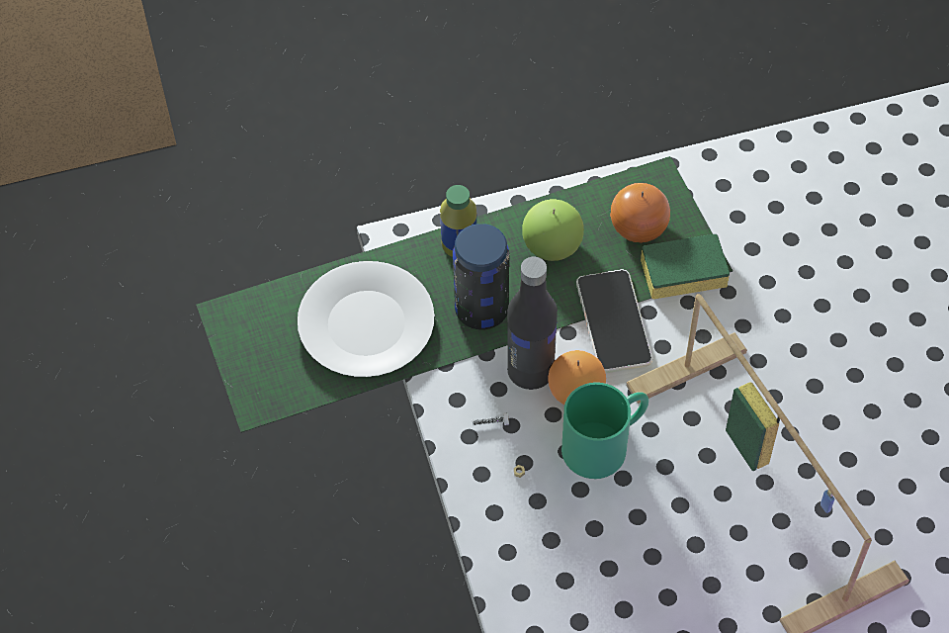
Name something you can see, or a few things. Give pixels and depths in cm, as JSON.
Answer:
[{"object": "mug", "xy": [598, 421], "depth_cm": 226.9}, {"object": "jar", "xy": [480, 276], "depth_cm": 224.0}]

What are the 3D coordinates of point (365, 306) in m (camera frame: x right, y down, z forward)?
(-0.142, -0.013, 2.367)

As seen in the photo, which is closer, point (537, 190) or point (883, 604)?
point (883, 604)

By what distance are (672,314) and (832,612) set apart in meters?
0.452

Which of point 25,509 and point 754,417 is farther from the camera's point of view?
point 25,509

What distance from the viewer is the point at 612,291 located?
2.370 metres

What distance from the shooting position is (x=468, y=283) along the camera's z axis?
7.413 feet

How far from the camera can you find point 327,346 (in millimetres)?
2328

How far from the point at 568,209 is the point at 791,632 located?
2.022 ft

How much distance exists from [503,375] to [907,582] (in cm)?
55.6

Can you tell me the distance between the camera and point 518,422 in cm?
227.8

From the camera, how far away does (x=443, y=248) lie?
7.927 feet

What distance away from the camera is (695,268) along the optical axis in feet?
7.738

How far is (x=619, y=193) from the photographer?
239.3cm

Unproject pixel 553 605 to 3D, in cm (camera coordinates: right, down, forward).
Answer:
(9.2, 34.0, 214.5)

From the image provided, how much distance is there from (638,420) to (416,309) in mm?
322

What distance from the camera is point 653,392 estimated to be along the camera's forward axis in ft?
7.501
